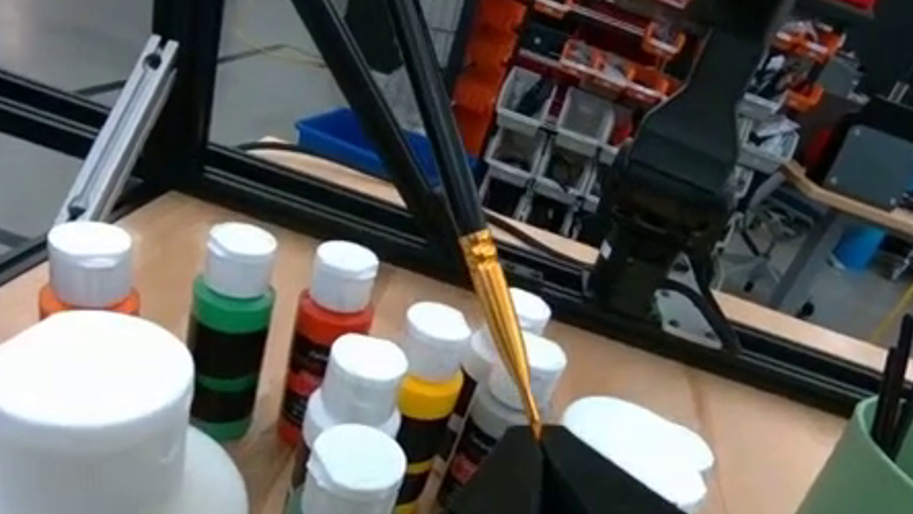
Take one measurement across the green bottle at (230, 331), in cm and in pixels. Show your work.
True span ≈ 3.0 cm
Edges: (190, 326), (266, 336)
Span in the image = √((266 − 190)² + (336 − 326)²) = 77 px
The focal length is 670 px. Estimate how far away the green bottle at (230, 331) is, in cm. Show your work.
Distance from the camera = focal length × true span / span in the image = 670 × 3.0 / 77 = 26.1 cm
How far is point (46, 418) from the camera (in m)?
0.08
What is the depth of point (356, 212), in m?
0.53
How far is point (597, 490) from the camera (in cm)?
7.9
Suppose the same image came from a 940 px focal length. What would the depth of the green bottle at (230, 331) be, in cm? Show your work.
Distance from the camera = focal length × true span / span in the image = 940 × 3.0 / 77 = 36.6 cm
